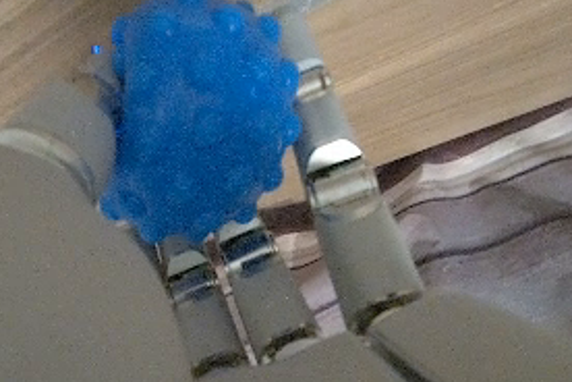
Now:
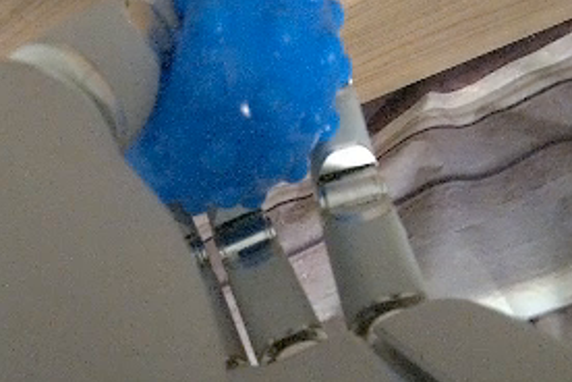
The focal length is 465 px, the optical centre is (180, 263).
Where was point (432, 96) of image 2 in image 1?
[426, 167]
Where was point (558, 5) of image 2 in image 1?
[551, 88]
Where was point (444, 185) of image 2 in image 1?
[441, 260]
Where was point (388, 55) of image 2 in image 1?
[383, 134]
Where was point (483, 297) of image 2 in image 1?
hidden
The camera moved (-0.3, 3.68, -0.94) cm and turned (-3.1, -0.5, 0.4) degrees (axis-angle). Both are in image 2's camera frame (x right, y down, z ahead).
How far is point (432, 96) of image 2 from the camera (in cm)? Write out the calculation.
In image 1: (426, 167)
Lens distortion: small, but non-square pixels can throw off triangulation
Estimated depth: about 43.1 cm
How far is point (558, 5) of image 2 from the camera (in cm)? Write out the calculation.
In image 1: (551, 88)
Lens distortion: small, but non-square pixels can throw off triangulation
Estimated depth: about 34.5 cm
